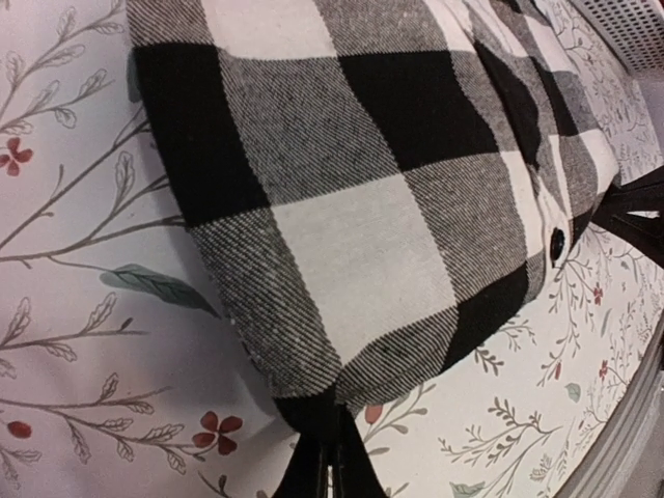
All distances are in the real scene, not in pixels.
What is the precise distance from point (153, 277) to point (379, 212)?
0.063 metres

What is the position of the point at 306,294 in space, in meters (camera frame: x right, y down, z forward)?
(-0.005, 0.010, 0.072)

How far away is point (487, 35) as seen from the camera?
113 millimetres

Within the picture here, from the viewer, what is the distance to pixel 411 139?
3.53 inches

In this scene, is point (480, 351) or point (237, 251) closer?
point (237, 251)

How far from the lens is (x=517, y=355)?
5.99 inches

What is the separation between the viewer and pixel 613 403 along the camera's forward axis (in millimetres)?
215

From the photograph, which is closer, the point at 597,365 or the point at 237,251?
the point at 237,251

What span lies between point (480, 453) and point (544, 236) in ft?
0.344

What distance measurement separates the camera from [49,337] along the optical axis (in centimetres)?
7.4

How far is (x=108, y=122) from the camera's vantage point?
3.44 inches

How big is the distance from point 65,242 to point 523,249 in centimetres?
14.0

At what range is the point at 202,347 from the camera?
0.094m

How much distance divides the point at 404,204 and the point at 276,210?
0.110ft

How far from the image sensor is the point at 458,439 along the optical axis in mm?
131

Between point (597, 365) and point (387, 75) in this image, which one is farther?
point (597, 365)

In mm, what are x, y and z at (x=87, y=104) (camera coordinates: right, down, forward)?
(-73, -43, 85)

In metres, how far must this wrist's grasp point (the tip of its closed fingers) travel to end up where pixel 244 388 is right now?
0.027

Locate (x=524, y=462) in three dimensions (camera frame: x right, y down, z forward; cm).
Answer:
(11.0, 12.3, 15.2)

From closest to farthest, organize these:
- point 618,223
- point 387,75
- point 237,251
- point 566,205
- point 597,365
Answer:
1. point 237,251
2. point 387,75
3. point 566,205
4. point 618,223
5. point 597,365

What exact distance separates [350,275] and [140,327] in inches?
2.34

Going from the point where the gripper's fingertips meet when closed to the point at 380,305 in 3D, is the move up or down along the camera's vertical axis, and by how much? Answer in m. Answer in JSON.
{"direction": "up", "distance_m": 0.038}

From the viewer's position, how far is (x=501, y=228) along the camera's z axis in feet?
0.330

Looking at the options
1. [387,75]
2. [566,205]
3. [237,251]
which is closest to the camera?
[237,251]

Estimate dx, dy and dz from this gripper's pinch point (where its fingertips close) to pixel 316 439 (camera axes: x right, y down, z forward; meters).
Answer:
(-0.003, -0.006, -0.019)

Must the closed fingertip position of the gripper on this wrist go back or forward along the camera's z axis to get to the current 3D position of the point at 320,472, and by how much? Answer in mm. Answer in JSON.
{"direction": "back", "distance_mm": 29}

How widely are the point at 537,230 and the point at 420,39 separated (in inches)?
3.00
